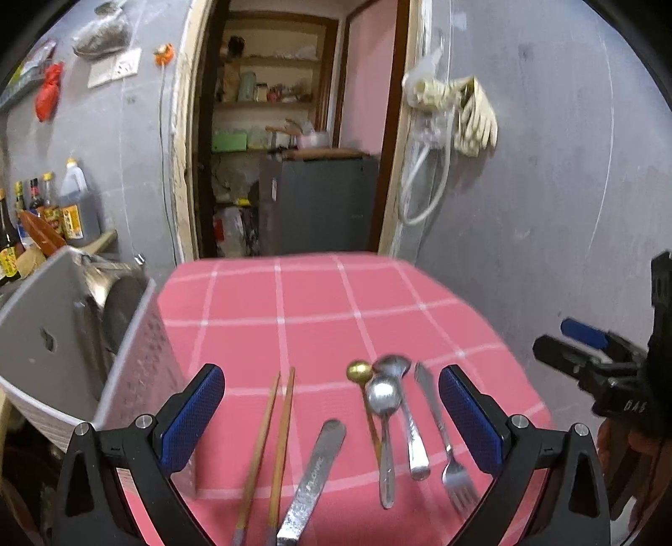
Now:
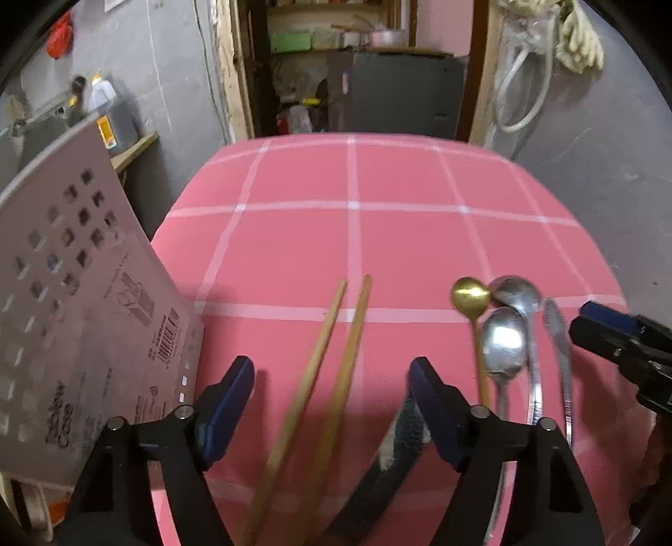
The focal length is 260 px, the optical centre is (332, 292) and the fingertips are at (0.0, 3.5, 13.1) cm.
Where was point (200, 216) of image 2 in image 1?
[176, 327]
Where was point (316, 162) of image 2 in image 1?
[253, 287]
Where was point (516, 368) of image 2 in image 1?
[392, 408]
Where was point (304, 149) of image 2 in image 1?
[244, 275]
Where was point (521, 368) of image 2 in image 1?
[396, 408]
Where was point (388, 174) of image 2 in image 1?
[304, 294]
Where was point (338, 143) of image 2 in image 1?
[268, 270]
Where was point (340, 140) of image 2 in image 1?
[270, 267]
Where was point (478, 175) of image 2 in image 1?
[371, 284]
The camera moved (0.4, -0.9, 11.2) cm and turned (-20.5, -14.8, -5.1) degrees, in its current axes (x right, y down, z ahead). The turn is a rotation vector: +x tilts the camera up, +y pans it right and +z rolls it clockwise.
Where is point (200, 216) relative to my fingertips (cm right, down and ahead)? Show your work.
Match in image 1: (176, 327)
Lens distortion: too large to triangulate
Estimated depth ≈ 21.7 cm
Right of the camera ≈ -12.5 cm
Down from the camera ≈ -7.2 cm
From the fingertips = (right, down, depth) − fingertips = (-12.5, -7.2, 21.7) − (0.0, 3.5, 13.1) = (-12.5, -10.7, 8.6) cm
Between the fingers? no
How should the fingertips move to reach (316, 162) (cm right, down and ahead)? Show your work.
Match in image 1: (253, 287)
Lens distortion: too large to triangulate
Estimated depth ≈ 24.7 cm
Right of the camera ≈ -1.7 cm
Down from the camera ≈ -13.6 cm
From the fingertips = (right, down, depth) − fingertips = (-1.7, -13.6, 24.7) − (0.0, 3.5, 13.1) = (-1.7, -17.1, 11.6) cm
Between the fingers? no
